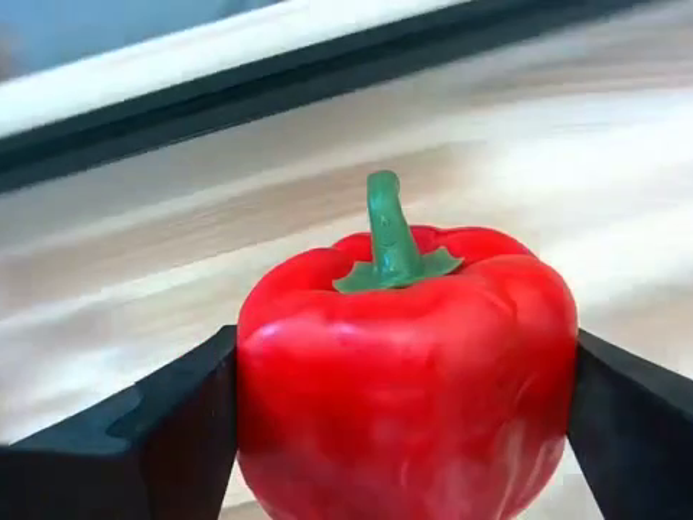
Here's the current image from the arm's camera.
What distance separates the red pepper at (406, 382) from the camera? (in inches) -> 3.0 inches
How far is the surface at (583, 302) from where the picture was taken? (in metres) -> 0.223 metres
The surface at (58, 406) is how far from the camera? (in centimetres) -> 23.6 centimetres
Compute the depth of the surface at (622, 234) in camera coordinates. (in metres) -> 0.216 metres
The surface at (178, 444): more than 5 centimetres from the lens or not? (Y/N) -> Y
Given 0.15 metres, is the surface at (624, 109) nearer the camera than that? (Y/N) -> N
